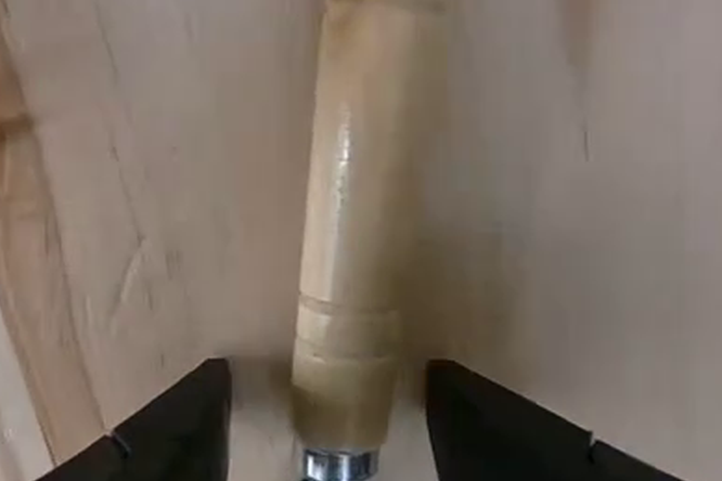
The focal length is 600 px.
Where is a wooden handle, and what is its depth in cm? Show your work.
Location: (383, 21)
Edges: (309, 196), (409, 204)
Apparent size = √((409 − 309)² + (204 − 196)²) = 100 px
Actual size ≈ 1.5 cm
Depth = focal length × actual size / apparent size = 600 × 1.5 / 100 = 9.0 cm
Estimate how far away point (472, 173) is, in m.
0.100
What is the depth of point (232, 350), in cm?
10.5
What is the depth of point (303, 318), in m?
0.097
